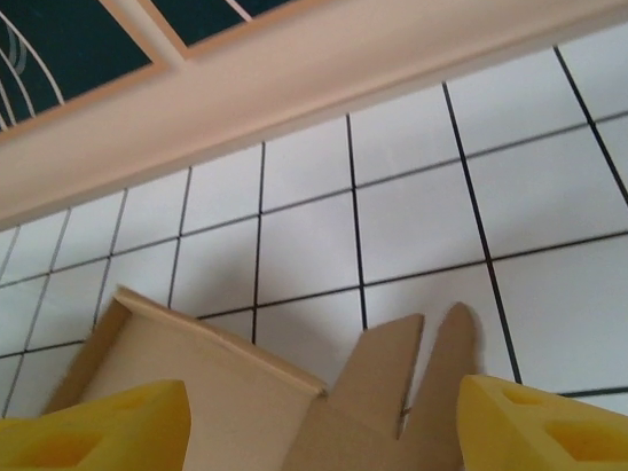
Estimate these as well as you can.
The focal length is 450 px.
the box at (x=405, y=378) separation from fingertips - 9.3 in
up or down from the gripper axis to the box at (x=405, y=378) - down
